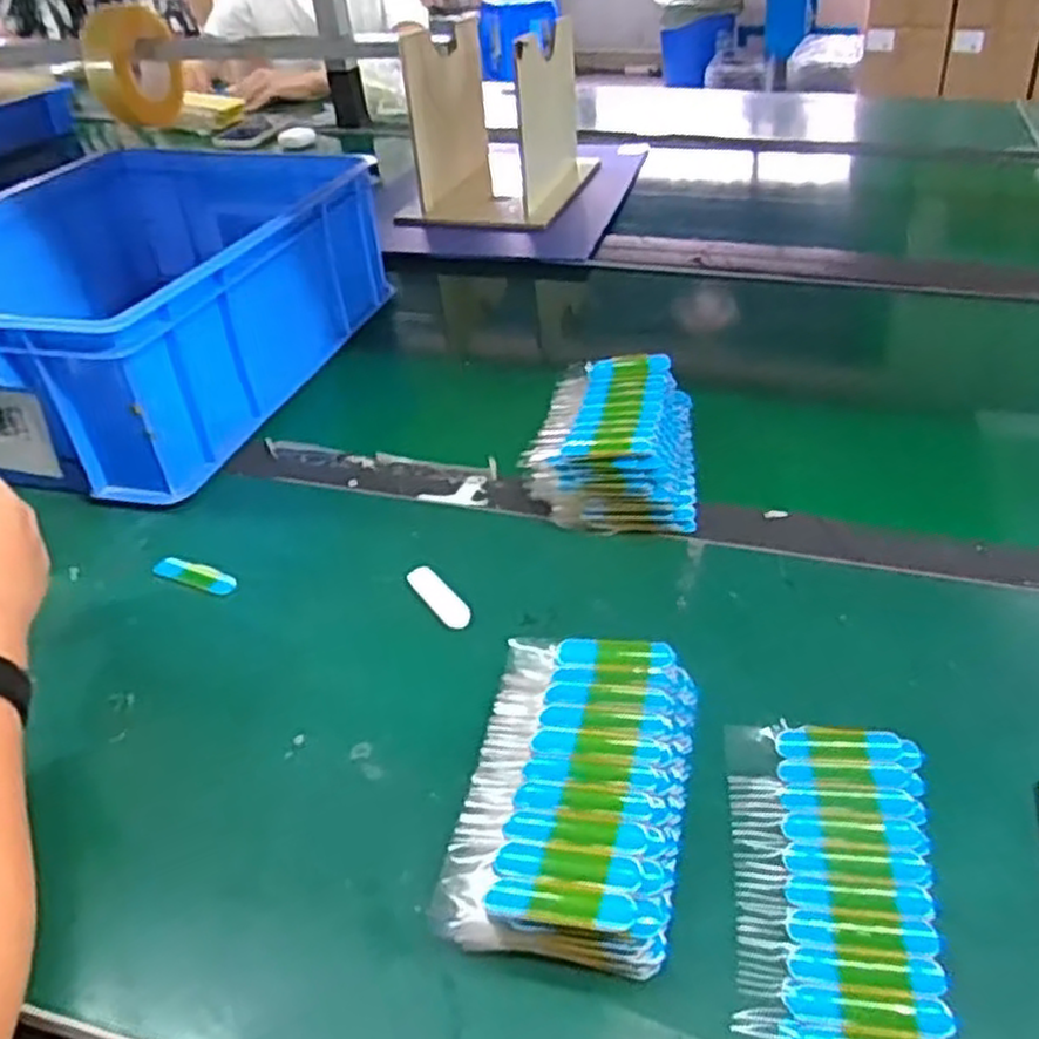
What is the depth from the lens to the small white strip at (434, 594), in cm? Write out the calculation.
Edges: (410, 570), (467, 627)
True span across the view ≈ 4.9 cm
Apparent span = √((467 − 410)² + (627 − 570)²) = 81 px
Focal length ≈ 870 px
Depth = focal length × true span / apparent span = 870 × 4.9 / 81 = 52.6 cm
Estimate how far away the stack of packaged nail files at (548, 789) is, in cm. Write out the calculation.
Edges: (603, 640), (547, 959)
True span across the view ≈ 15.2 cm
Apparent span = √((603 − 547)² + (959 − 640)²) = 324 px
Depth = focal length × true span / apparent span = 870 × 15.2 / 324 = 40.8 cm
